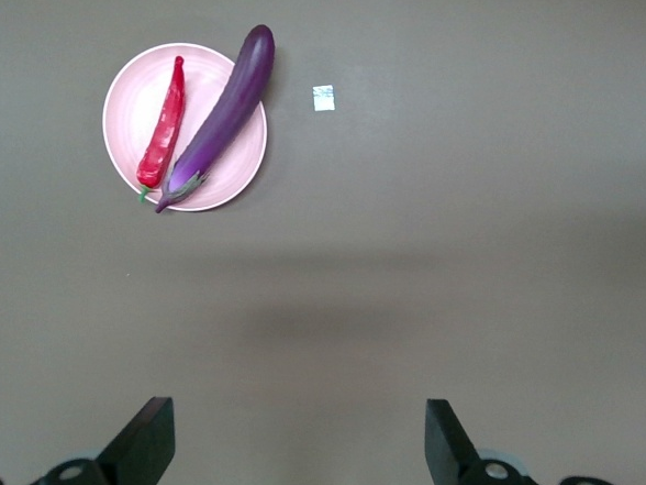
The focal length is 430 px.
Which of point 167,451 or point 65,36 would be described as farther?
point 65,36

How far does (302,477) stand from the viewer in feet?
2.070

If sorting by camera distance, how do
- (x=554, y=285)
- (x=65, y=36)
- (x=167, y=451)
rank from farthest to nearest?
1. (x=554, y=285)
2. (x=65, y=36)
3. (x=167, y=451)

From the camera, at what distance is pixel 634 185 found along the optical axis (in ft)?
1.826

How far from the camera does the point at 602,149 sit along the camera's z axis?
549mm

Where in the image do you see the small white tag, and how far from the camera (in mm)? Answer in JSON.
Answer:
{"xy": [322, 99], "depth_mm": 538}

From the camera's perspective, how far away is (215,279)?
57.8 centimetres

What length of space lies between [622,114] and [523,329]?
12.18 inches

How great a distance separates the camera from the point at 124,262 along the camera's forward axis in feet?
1.881

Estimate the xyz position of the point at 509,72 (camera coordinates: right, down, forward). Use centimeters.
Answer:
(23.5, -21.5, 53.2)

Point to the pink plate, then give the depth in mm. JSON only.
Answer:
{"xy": [126, 122], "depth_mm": 534}

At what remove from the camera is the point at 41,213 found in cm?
56.1

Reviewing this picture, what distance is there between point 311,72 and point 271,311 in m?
0.317

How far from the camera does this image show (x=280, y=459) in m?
0.626

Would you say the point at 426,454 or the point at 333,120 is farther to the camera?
the point at 333,120

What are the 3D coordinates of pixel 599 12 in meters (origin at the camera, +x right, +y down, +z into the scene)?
(0.341, -0.284, 0.520)

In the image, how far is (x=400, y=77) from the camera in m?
0.533

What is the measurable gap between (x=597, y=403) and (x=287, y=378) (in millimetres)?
456

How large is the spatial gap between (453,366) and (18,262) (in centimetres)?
61.5
